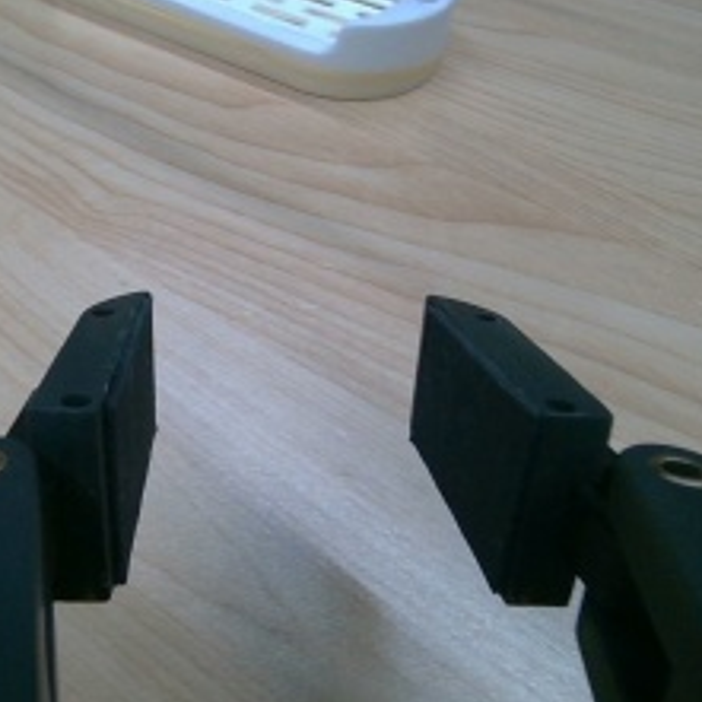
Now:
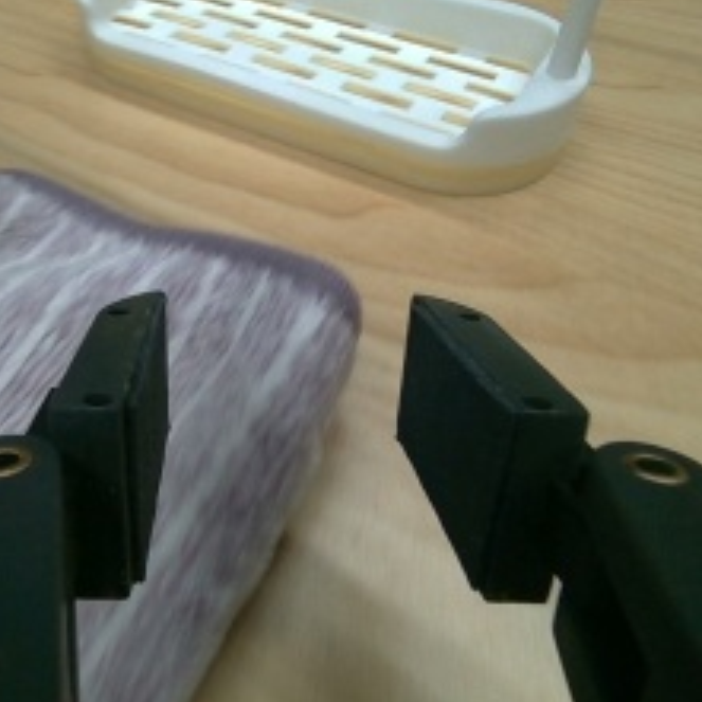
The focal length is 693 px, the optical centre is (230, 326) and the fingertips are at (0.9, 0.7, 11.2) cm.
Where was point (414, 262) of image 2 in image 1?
[284, 143]
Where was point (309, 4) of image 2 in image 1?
out of view
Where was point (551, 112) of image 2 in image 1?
[410, 27]
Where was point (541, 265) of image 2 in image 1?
[389, 151]
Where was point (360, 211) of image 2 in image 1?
[249, 104]
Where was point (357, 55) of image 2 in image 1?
out of view
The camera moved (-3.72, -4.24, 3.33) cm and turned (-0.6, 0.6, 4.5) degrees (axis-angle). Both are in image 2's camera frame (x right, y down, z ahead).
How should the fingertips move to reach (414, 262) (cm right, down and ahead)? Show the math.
Match in image 1: (284, 143)
Lens distortion: small
Without the rotation = (284, 143) rotated by (0.6, -0.6, -4.5) degrees = (262, 132)
Shift in x = 262 − 414 = -152 px
Pixels from centre = 262 − 230 = 32 px
Depth = (focal length × move right − pixels from centre × move ahead) / shift = (693 × (-3.72) − 32 × 3.33) / (-152) = (-2577.96 − 106.56) / (-152) = -2684.52 / (-152) = 17.7 cm
Right of the camera = (x − centre x) × depth / focal length = (414 − 230) × 17.7 / 693 = 4.7 cm
Down from the camera = (y − centre y) × depth / focal length = (262 − 326) × 17.7 / 693 = -1.6 cm
Offset = (right, down, depth) − fingertips = (4.7, -1.6, 17.7) − (0.9, 0.7, 11.2) = (3.8, -2.3, 6.5) cm
Between the fingers? no
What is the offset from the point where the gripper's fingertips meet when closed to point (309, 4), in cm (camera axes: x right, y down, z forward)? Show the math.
Match in image 1: out of view, so can't triangulate
Depth ≈ 23.8 cm
Right of the camera = (x − centre x) × depth / focal length = (309 − 230) × 23.8 / 693 = 2.7 cm
Down from the camera = (y − centre y) × depth / focal length = (4 − 326) × 23.8 / 693 = -11.1 cm
Offset = (right, down, depth) − fingertips = (2.7, -11.1, 23.8) − (0.9, 0.7, 11.2) = (1.8, -11.8, 12.6) cm
Between the fingers? no
